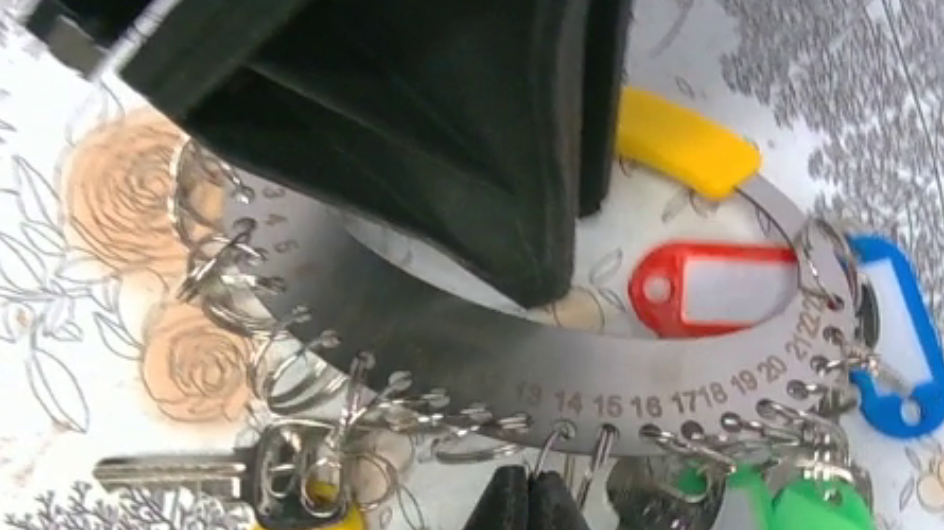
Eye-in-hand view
Input: How far are the fingers' ends from the green tag at pixel (819, 518)?
1) 2.6 inches
2) 5.0 inches
3) 9.8 inches
Output: 1) 2.6 inches
Input: How far to the left or right of where the gripper is pointing is the yellow grip at pixel (665, 136)?
1) right 1.2 inches
2) left 1.2 inches
Output: 1) right 1.2 inches
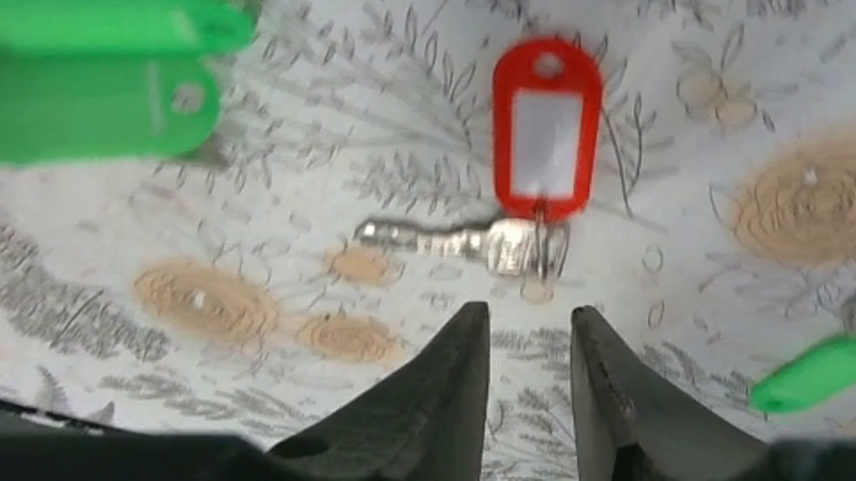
Input: How far are the fingers' ends from the green tag at pixel (31, 110)?
1) 5.8 inches
2) 8.5 inches
3) 4.0 inches
Output: 3) 4.0 inches
Input: How far to the left or right of where the gripper is pointing is the key at pixel (503, 247), in inches?
Output: left 0.3 inches
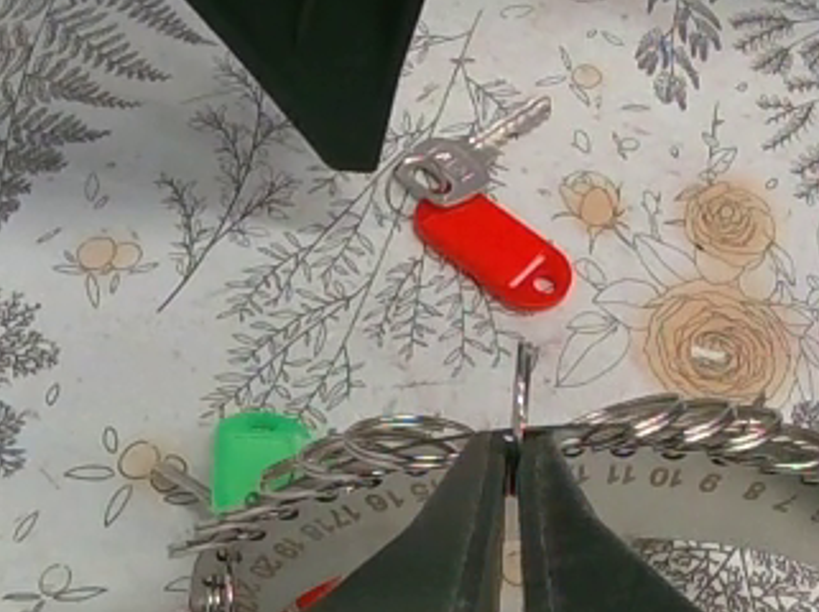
Input: How far are the fingers' ends from the red-tagged key at pixel (516, 266)?
1) 4.6 inches
2) 2.1 inches
Output: 1) 4.6 inches
Input: How far to the left or right of where the gripper is pointing is the green-tagged key at pixel (251, 442)?
1) right 2.3 inches
2) left 2.3 inches
Output: 2) left 2.3 inches
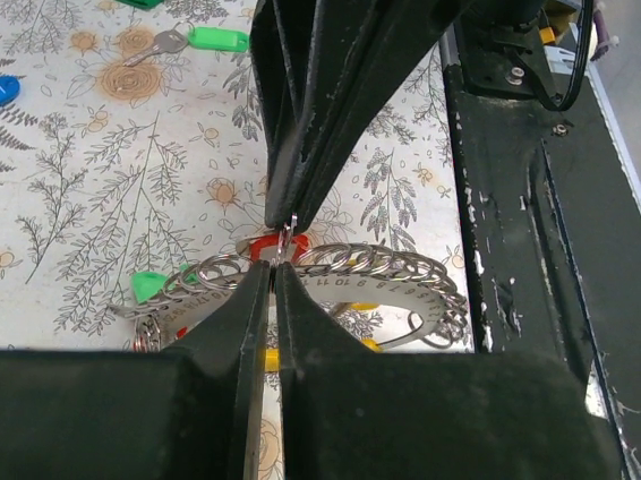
Input: How far are the fingers' ends from the green tag at pixel (204, 37)?
1) 9.8 inches
2) 4.7 inches
3) 2.2 inches
4) 20.6 inches
Output: 1) 9.8 inches
